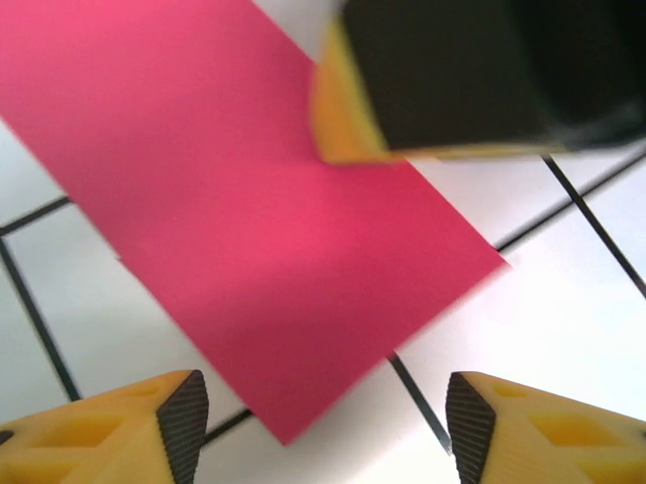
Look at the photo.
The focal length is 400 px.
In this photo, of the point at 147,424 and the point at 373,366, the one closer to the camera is the point at 147,424.
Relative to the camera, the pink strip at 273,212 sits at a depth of 15cm.
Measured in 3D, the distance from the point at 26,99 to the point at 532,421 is 19cm.
